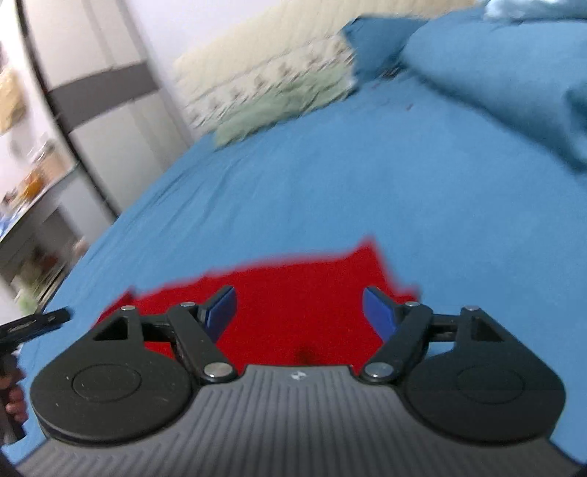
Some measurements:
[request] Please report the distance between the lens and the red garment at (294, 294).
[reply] 10.5 in
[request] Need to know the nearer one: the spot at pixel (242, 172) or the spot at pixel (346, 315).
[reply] the spot at pixel (346, 315)
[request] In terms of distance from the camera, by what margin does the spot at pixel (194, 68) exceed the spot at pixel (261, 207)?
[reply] 35.1 in
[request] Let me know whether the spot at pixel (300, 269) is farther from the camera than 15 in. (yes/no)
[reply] no
